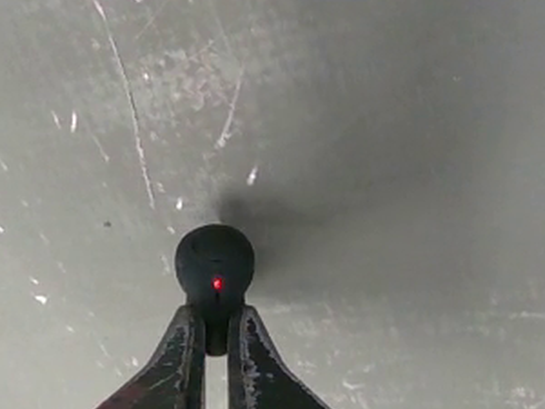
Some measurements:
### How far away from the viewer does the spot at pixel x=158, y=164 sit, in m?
It's 0.146 m away.

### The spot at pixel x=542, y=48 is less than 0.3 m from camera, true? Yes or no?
yes

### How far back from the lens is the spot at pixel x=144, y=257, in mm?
About 162 mm from the camera.

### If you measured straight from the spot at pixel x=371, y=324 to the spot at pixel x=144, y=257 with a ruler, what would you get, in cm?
About 5.3 cm.

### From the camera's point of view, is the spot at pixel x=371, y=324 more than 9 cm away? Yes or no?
yes

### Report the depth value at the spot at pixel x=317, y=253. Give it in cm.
Around 14.6 cm.

